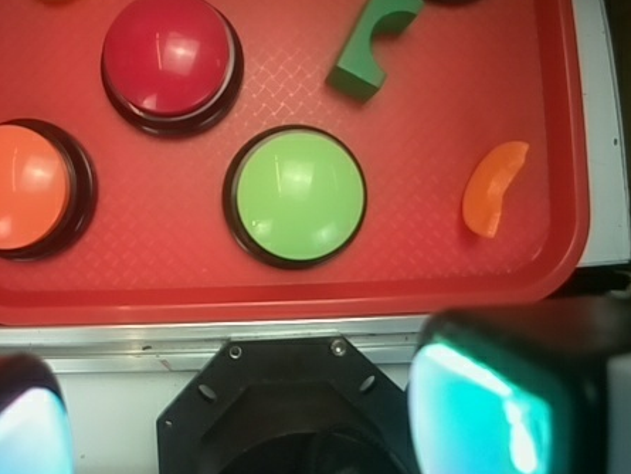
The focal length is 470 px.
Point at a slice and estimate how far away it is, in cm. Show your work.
Position in the image: (495, 189)
Endpoints: (471, 232), (508, 142)
Apparent size = sqrt((508 - 471)^2 + (232 - 142)^2) = 97 px
Actual size ≈ 5.8 cm
Distance = focal length * actual size / apparent size = 470 * 5.8 / 97 = 28.1 cm
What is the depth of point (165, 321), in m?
0.274
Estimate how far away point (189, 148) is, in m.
0.291
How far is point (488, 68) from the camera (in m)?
0.294
